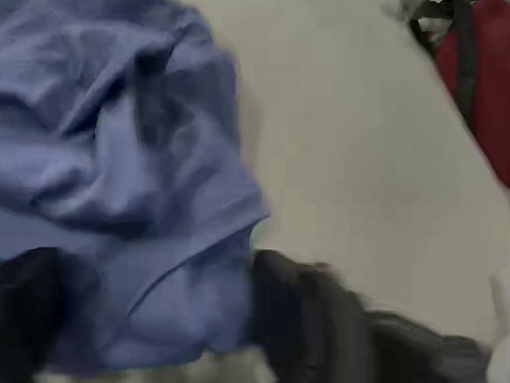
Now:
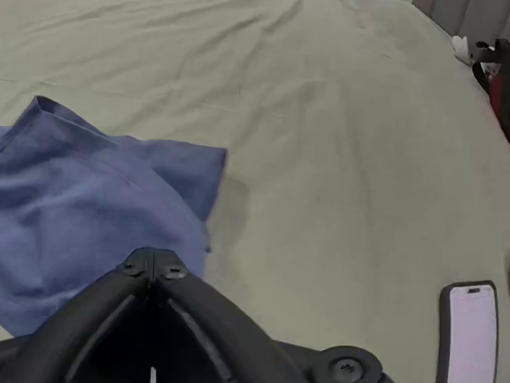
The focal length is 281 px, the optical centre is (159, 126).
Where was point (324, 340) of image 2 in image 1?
out of view
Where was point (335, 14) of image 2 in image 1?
out of view
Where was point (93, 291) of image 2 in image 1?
on the gripper
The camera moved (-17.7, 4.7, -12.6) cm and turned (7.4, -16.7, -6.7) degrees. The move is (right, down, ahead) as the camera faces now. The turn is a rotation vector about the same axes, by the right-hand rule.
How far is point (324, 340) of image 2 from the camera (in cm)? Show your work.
Same point in image 1: out of view, so can't triangulate
Depth ≈ 12.1 cm
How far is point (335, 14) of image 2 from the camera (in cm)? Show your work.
Same point in image 1: out of view, so can't triangulate
Depth ≈ 50.4 cm
